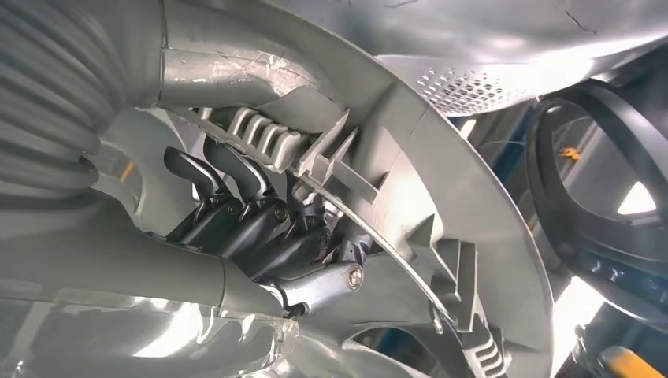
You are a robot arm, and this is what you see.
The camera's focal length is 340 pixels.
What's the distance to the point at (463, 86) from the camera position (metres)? 0.210 meters
